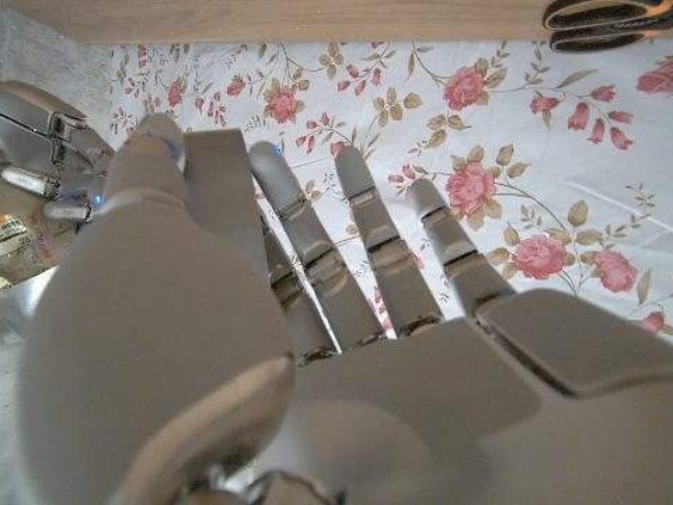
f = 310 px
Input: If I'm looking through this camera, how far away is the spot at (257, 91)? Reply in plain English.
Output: Roughly 0.560m from the viewpoint.
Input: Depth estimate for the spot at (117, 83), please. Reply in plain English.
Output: It's roughly 0.746m from the lens.
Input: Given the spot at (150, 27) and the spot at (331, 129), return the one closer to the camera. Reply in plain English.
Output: It looks like the spot at (331, 129) is nearer.
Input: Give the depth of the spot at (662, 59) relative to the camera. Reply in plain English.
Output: Approximately 0.348m.
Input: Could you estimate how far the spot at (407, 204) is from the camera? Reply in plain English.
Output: I'd estimate 0.442m.
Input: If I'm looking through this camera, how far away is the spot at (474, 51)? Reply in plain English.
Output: It's roughly 0.414m from the lens.
